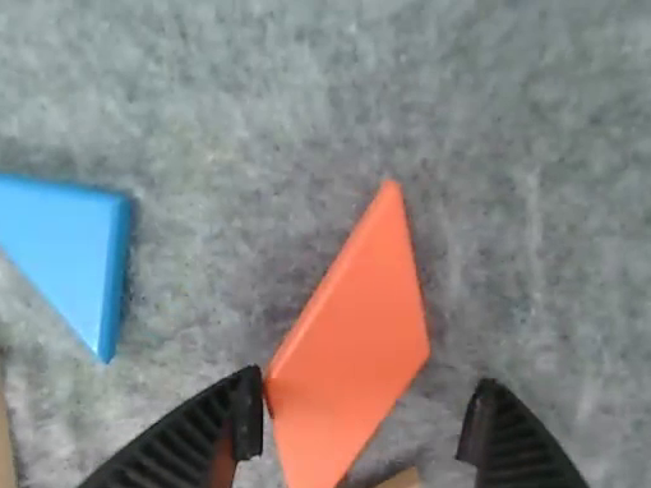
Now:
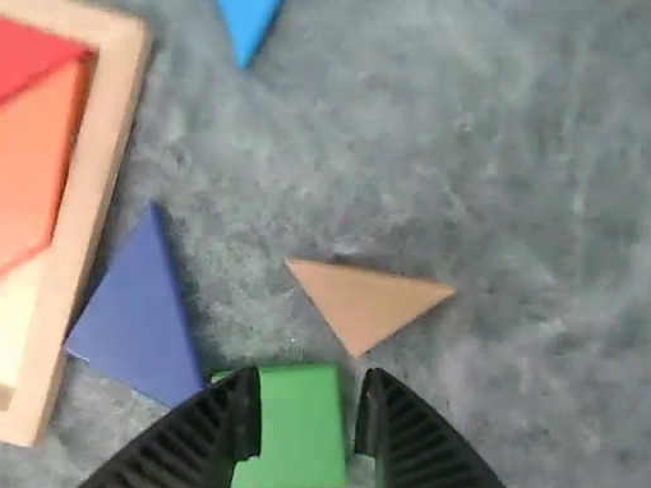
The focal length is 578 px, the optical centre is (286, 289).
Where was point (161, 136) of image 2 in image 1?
[52, 447]
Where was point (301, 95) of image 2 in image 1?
[192, 357]
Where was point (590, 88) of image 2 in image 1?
[560, 243]
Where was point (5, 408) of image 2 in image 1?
out of view
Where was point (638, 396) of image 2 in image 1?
out of view
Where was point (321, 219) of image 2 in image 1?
[266, 485]
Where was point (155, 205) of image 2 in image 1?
out of view
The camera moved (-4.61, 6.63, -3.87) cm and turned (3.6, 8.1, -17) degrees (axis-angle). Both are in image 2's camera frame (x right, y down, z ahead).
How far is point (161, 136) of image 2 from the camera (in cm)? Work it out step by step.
In image 1: (52, 447)
Lens distortion: small
Corrected for the turn = (52, 447) rotated by (-3.6, -8.1, 17) degrees = (-100, 404)
Parallax in y = 404 - 136 = 268 px
Pixels from centre = 404 - 289 = 115 px
Depth = (focal length * move down - pixels from centre * move ahead) / parallax = (578 * 6.63 - 115 * (-3.87)) / 268 = (3832.14 - (-445.05)) / 268 = 4277.19 / 268 = 16.0 cm
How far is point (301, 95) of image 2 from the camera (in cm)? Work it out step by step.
In image 1: (192, 357)
Lens distortion: small
Corrected for the turn = (192, 357) rotated by (-3.6, -8.1, 17) degrees = (83, 352)
Parallax in y = 352 - 95 = 257 px
Pixels from centre = 352 - 289 = 63 px
Depth = (focal length * move down - pixels from centre * move ahead) / parallax = (578 * 6.63 - 63 * (-3.87)) / 257 = (3832.14 - (-243.81)) / 257 = 4075.95 / 257 = 15.9 cm
